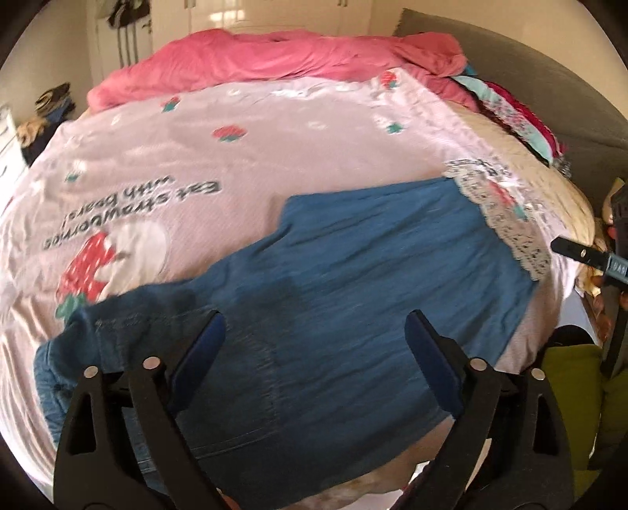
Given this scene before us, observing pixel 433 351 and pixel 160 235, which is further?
pixel 160 235

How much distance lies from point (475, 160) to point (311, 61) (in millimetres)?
599

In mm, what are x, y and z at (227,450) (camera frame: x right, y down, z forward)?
(-48, 111, 93)

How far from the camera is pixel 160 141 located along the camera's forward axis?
30.9 centimetres

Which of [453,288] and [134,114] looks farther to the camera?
[134,114]

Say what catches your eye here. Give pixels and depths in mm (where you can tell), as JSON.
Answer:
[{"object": "pink strawberry blanket", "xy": [275, 137], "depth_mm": 340}, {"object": "crumpled pink duvet", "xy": [275, 59], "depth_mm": 581}, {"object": "grey headboard", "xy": [550, 79]}, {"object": "green sleeve", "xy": [569, 373]}, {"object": "white lace hem", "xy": [506, 220]}]

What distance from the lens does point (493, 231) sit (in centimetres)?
24.4

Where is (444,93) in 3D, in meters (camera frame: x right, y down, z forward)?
(0.597, -0.713, 0.813)

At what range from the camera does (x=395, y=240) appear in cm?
20.4

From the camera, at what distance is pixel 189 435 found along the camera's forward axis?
0.304ft

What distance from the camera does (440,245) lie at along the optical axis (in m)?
0.217

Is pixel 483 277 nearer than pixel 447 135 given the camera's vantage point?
Yes

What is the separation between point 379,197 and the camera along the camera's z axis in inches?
9.39

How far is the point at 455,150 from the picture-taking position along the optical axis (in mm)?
391

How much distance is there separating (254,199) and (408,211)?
0.163 meters

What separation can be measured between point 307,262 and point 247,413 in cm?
11.2

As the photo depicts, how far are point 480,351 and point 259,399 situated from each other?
0.561ft

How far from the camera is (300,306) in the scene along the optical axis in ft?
0.510
